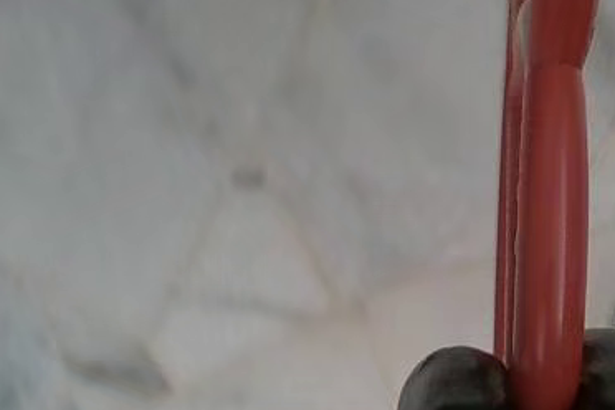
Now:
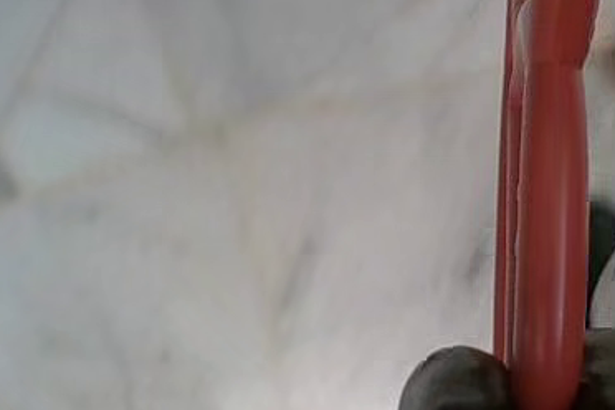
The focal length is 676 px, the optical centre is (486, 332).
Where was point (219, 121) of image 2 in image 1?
[354, 300]
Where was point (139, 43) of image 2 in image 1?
[277, 240]
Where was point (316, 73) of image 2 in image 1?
[442, 245]
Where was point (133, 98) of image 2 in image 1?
[273, 289]
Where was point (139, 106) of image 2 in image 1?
[280, 296]
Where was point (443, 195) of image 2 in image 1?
hidden
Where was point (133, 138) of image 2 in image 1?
[275, 325]
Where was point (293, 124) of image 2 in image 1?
[425, 294]
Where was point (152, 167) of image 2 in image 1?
[295, 350]
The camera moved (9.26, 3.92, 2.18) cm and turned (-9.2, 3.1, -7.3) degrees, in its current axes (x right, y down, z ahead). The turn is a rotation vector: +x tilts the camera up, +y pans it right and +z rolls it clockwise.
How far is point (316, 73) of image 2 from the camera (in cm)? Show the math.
In image 1: (442, 245)
Lens distortion: small
Corrected for the turn = (442, 245) rotated by (9.2, -3.1, 7.3) degrees = (422, 123)
Parallax in x = 422 - 316 = 106 px
Pixels from centre = 422 - 486 = -64 px
Depth = (focal length * move right - pixels from centre * move ahead) / parallax = (676 * 9.26 - (-64) * 2.18) / 106 = (6259.76 - (-139.52)) / 106 = 6399.28 / 106 = 60.4 cm
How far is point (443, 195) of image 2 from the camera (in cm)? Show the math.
In image 1: hidden, so can't triangulate
Depth: about 60.5 cm
